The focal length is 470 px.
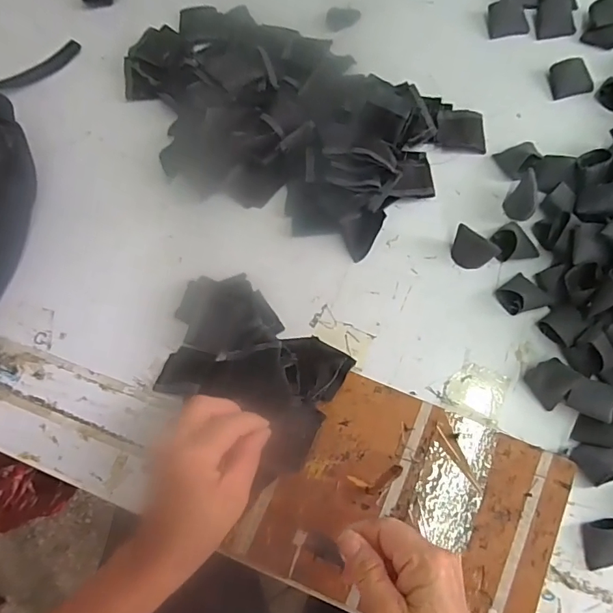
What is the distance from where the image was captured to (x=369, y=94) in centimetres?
49.7

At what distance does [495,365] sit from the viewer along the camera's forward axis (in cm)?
42.2

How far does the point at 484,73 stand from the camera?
1.779ft

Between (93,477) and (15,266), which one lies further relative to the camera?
(15,266)

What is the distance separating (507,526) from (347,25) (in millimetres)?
558

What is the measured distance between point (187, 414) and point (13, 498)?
3.315ft

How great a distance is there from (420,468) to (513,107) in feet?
1.326

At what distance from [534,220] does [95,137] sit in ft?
1.563

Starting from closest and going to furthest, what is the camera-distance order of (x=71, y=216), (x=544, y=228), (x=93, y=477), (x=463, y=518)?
(x=463, y=518)
(x=93, y=477)
(x=544, y=228)
(x=71, y=216)

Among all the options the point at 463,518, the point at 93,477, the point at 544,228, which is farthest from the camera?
the point at 544,228

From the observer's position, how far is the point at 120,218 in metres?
0.515

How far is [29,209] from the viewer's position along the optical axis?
0.498 m

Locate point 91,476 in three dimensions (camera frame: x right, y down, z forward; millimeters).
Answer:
(-189, 152, 415)

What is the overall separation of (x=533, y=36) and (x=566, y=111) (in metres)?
0.110

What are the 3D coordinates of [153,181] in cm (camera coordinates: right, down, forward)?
(-16.1, -12.9, 52.8)

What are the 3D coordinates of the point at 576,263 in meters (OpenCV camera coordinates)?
(0.243, -0.038, 0.413)

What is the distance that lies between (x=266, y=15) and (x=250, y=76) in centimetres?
11.7

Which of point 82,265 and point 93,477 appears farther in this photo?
point 82,265

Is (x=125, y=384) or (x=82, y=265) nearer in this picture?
(x=125, y=384)

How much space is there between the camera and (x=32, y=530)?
1.139 metres

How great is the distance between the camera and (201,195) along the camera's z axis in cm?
51.5

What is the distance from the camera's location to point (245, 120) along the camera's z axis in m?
0.507

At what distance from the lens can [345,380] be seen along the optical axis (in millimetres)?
414
